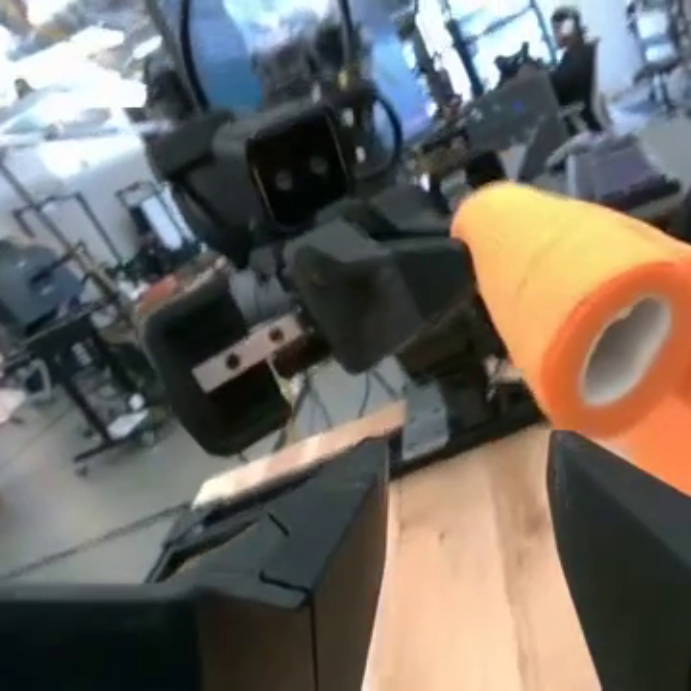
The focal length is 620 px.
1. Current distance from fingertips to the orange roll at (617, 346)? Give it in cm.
Distance is 4.6 cm.
